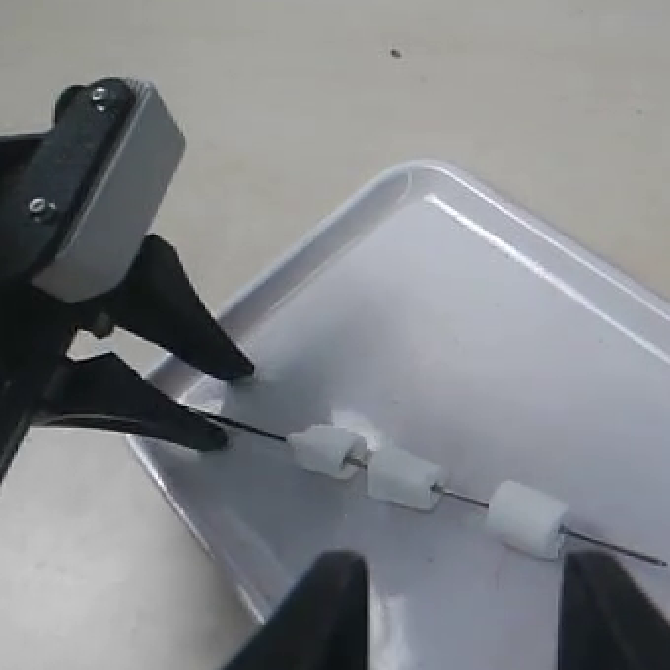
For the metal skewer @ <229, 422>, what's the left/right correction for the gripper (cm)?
Roughly 9.9 centimeters to the left.

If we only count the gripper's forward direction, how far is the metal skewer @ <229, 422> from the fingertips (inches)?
Roughly 11.0 inches ahead of the tips.

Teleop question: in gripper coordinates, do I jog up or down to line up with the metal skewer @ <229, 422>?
It's down.

